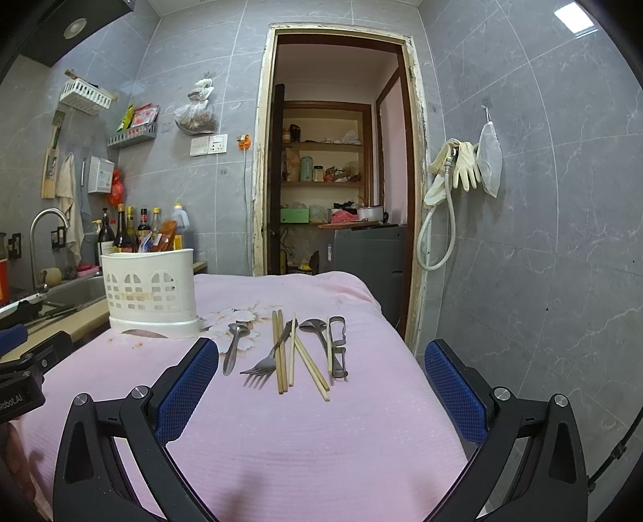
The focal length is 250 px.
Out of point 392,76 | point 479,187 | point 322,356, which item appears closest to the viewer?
point 322,356

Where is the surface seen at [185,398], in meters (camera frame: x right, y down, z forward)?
(-0.050, 0.049, 0.073)

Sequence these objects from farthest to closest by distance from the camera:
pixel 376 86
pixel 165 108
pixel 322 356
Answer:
pixel 376 86 → pixel 165 108 → pixel 322 356

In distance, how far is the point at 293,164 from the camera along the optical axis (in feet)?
7.049

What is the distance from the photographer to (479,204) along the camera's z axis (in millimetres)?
759

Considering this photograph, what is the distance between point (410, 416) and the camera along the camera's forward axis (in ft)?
0.598

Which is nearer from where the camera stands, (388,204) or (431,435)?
(431,435)

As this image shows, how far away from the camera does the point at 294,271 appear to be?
219.0 centimetres

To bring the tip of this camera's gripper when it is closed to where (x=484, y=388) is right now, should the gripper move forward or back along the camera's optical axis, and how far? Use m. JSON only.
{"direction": "back", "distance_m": 0.064}

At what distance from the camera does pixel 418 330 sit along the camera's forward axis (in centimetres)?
109.8

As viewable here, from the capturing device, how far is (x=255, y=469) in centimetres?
12.8

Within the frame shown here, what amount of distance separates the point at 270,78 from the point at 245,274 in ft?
2.983

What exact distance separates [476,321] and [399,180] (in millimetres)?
1183

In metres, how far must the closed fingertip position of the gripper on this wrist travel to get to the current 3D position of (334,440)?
0.107

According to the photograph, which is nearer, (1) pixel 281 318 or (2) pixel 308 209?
(1) pixel 281 318

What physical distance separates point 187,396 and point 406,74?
1424mm

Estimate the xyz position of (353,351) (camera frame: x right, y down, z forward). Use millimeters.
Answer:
(45, 108, 307)

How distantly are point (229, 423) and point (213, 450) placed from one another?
3.6 cm

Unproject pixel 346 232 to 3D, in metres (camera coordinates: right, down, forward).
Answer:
(0.150, -0.197, 1.361)

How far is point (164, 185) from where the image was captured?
0.899 metres

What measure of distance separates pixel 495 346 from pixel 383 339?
0.635 m

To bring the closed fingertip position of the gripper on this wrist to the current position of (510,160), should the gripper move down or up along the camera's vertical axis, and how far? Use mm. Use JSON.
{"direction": "up", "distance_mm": 380}

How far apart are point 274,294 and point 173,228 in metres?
0.599

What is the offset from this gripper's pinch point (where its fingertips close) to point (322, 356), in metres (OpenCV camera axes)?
(0.004, 0.074, 0.167)

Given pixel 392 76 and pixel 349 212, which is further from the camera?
pixel 349 212

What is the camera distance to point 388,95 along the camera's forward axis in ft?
5.323

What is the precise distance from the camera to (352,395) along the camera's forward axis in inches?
8.67
